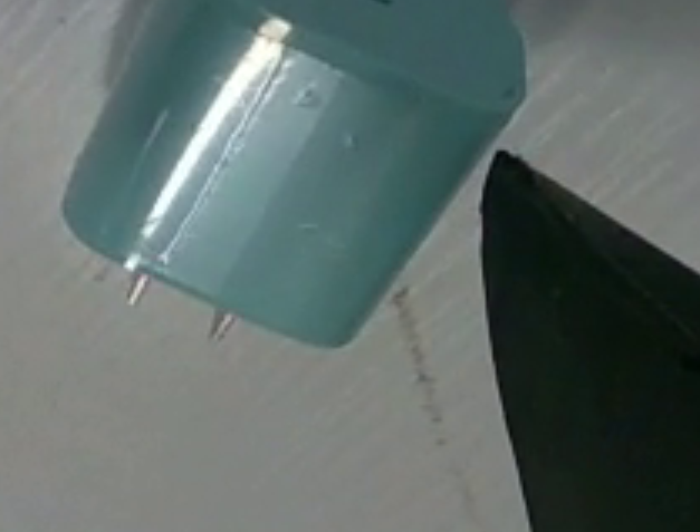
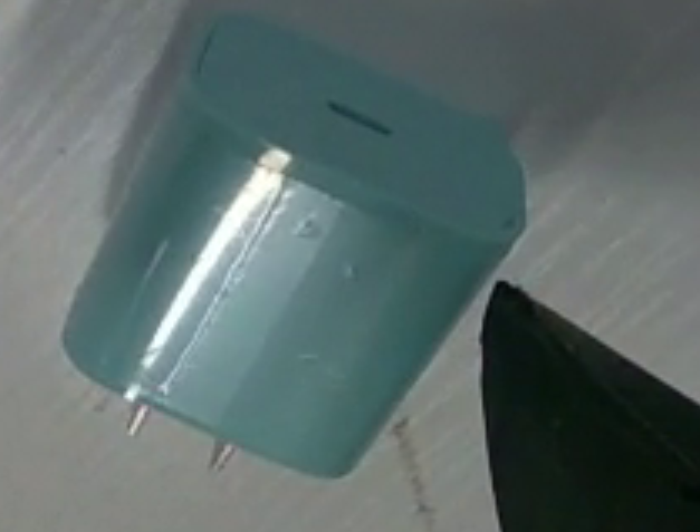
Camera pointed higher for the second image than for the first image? yes
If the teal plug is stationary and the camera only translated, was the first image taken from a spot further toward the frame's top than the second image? no
